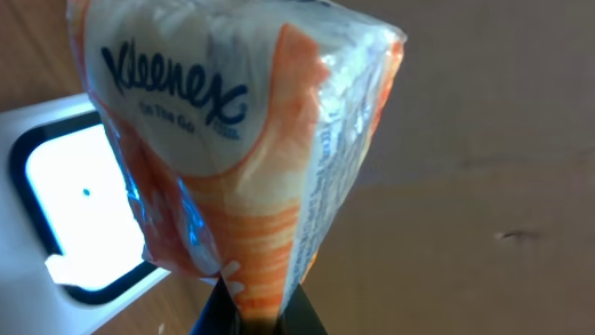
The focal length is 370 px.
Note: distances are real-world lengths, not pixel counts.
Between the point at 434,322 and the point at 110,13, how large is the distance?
0.847 feet

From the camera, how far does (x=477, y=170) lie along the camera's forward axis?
0.21 meters

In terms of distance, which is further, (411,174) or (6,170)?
(411,174)

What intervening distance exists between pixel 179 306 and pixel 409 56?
23.0cm

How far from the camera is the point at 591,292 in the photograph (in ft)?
0.70

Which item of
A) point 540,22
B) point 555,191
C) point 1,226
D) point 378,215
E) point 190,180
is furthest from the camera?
point 378,215

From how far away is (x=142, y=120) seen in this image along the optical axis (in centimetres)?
6.4

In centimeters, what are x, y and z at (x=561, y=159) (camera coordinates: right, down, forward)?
(13.1, -0.4, 19.4)

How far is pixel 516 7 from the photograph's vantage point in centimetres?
17.6

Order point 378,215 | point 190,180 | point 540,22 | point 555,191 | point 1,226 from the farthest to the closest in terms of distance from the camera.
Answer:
point 378,215
point 555,191
point 540,22
point 1,226
point 190,180

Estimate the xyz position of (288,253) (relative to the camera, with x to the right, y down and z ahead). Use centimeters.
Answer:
(-0.2, 1.6, 6.8)

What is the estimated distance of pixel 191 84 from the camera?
0.190 feet

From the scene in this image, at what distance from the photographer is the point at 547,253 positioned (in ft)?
0.70

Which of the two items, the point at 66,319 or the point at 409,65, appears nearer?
the point at 66,319

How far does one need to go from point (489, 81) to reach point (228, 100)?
0.17 metres

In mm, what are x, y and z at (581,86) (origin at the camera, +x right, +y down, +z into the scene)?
(132, -38, 180)

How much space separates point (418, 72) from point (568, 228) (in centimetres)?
11.3

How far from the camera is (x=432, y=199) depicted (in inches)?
8.70

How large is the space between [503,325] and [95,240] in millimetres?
236

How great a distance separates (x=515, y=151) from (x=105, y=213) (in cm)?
19.9

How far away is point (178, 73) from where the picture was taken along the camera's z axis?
0.190 ft

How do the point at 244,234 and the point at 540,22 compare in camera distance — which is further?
the point at 540,22

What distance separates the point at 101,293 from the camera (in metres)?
0.14
